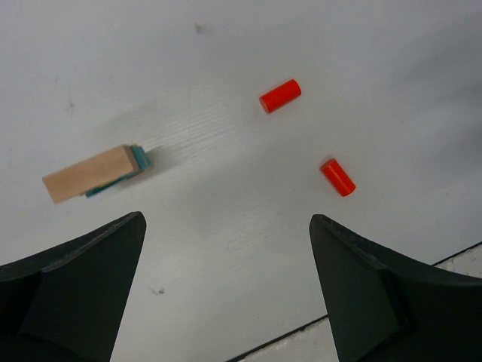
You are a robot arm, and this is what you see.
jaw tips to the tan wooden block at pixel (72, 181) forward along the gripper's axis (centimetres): 8.0
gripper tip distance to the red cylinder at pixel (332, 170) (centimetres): 27.8
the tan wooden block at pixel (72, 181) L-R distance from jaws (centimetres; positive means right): -13.7
